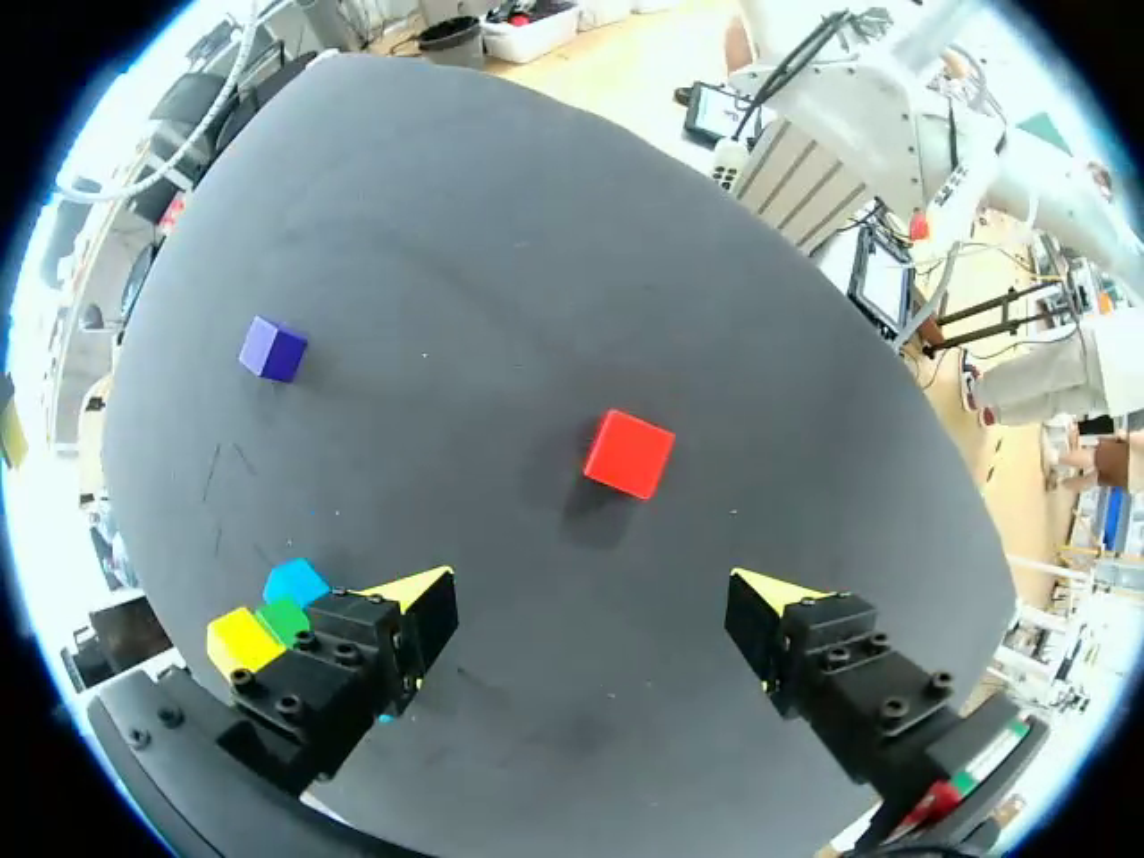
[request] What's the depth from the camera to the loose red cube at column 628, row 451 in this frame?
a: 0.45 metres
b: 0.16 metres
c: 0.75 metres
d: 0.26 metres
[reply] b
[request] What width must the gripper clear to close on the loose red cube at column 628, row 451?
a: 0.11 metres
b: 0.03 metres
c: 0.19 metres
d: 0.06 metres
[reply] b
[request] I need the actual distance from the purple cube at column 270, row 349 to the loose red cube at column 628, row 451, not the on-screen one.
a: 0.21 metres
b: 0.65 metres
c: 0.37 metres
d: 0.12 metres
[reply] a
